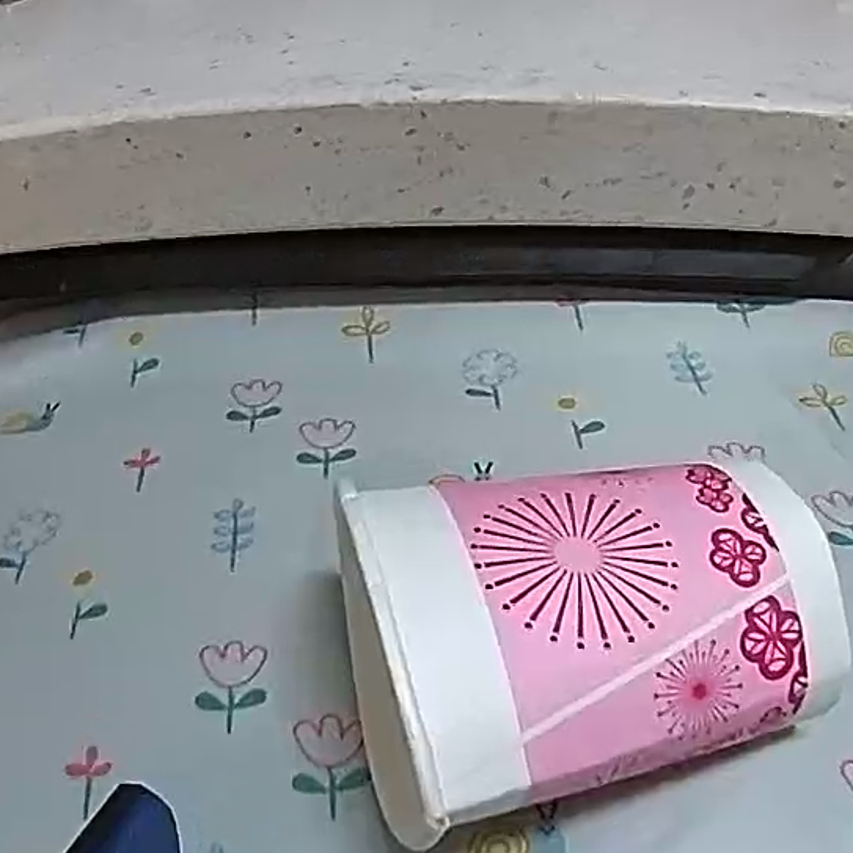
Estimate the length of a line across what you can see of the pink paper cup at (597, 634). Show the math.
True size ≈ 5.4 cm
Endpoints: (578, 474), (616, 780)
Size in the image = √((616 - 578)² + (780 - 474)²) = 308 px
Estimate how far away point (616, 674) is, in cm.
14.8
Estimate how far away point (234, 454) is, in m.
0.249
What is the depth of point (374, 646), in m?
0.144
